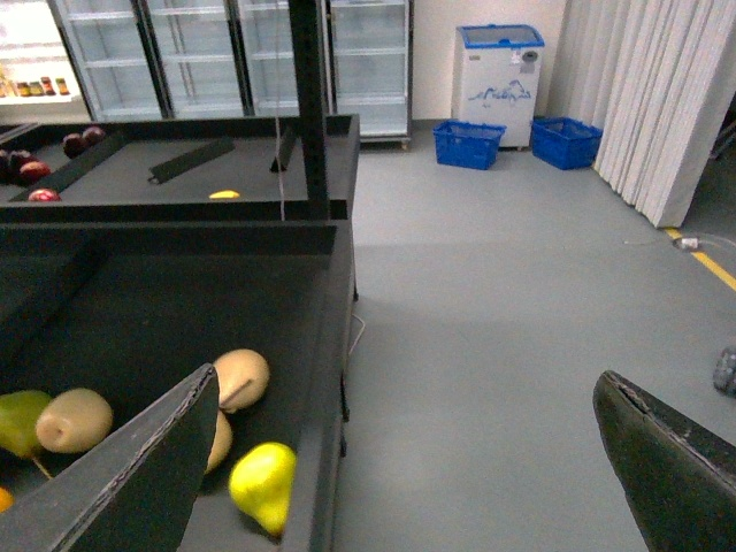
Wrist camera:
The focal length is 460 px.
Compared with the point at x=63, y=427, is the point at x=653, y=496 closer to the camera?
Yes
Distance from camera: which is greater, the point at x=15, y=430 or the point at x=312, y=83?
The point at x=312, y=83
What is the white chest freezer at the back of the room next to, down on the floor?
Two blue plastic baskets
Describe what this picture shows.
A shop-like room with a grey floor has black display bins holding a few fruit-like and potato-like items on the left, with glass-doored shelving, a white freezer and blue baskets at the back, and two dark gripper fingers in the foreground.
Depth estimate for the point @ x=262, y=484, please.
45.1 cm
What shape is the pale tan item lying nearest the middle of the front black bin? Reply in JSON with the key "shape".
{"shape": "oval"}
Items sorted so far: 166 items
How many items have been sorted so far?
166 items
